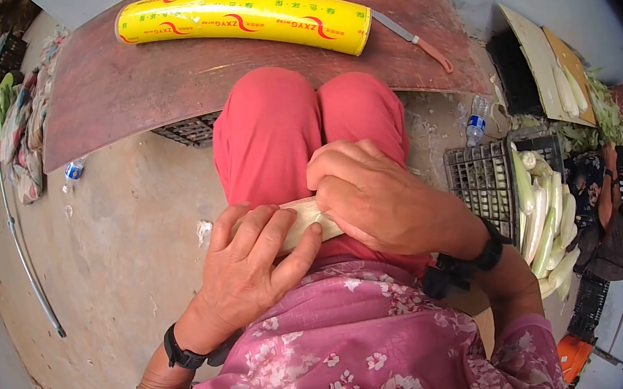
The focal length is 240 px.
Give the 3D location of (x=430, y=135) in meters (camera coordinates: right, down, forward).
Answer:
(0.364, -0.183, 0.669)

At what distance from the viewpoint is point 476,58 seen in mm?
382

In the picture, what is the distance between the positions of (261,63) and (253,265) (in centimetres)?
30.9

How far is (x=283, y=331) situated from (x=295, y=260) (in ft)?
0.279

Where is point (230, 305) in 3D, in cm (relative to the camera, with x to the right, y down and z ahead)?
(-7.5, 10.3, 19.9)

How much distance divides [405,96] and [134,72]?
695 millimetres

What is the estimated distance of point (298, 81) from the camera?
234 mm

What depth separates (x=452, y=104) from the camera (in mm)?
691

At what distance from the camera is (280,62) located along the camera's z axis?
0.341m

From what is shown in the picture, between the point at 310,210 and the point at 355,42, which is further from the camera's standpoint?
the point at 355,42

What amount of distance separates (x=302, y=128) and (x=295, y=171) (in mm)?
46

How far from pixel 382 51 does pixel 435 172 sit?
443mm

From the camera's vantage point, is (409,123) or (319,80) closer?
(319,80)

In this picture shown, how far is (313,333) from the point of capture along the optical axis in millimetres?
183

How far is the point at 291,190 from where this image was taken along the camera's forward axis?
0.264 metres

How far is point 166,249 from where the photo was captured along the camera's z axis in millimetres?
599

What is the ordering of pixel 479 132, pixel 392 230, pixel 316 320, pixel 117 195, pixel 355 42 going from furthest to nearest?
1. pixel 479 132
2. pixel 117 195
3. pixel 355 42
4. pixel 316 320
5. pixel 392 230

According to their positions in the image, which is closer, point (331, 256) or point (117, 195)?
point (331, 256)

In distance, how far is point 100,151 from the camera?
0.569 m

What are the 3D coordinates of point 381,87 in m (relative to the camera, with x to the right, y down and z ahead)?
(0.085, -0.130, 0.265)

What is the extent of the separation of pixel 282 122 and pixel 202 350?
0.256 metres

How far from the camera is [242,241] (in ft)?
0.620

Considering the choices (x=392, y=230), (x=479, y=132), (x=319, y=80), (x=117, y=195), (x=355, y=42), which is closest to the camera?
(x=392, y=230)
